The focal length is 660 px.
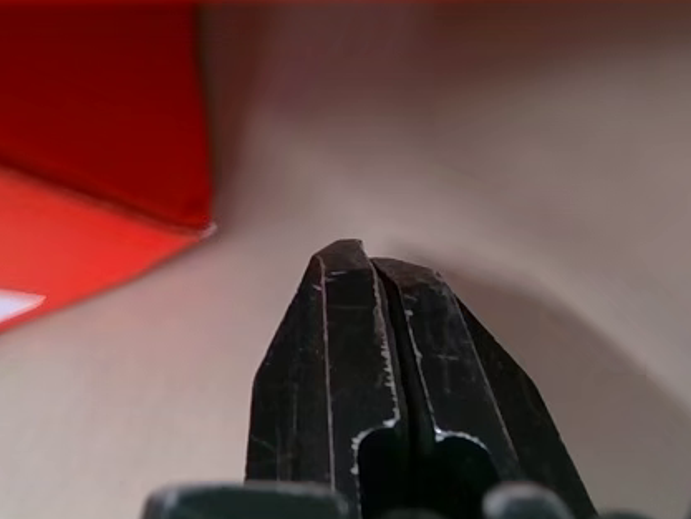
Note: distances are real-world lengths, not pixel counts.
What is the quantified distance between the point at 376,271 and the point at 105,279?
5.3 centimetres

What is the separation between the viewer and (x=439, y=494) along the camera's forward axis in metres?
0.063

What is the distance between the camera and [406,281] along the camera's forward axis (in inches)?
3.11

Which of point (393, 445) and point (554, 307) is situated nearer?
point (393, 445)

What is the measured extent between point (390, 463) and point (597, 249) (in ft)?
0.191

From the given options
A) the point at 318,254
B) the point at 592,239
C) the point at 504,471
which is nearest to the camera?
the point at 504,471

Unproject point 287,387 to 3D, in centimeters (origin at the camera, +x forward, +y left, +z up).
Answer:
(6.6, 0.6, -1.3)

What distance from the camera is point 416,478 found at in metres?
0.063

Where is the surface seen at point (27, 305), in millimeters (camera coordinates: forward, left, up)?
(109, 54, -8)

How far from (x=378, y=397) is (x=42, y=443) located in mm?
82

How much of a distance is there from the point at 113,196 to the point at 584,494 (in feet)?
0.224

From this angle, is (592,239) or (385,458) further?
(592,239)

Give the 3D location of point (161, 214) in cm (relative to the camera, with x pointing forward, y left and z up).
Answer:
(9.8, 2.8, 0.7)

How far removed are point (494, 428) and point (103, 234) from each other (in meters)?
0.063

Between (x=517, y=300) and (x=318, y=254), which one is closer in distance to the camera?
(x=318, y=254)

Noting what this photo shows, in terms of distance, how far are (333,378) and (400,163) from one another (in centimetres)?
5.7

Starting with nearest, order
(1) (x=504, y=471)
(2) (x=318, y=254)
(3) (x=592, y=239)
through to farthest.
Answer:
(1) (x=504, y=471) → (2) (x=318, y=254) → (3) (x=592, y=239)

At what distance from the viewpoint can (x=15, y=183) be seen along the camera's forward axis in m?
0.076

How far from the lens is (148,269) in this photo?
118 mm

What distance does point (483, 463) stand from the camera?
0.060 meters

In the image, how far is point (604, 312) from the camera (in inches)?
3.97

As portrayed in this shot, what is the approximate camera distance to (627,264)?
102mm

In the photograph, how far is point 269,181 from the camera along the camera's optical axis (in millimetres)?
117
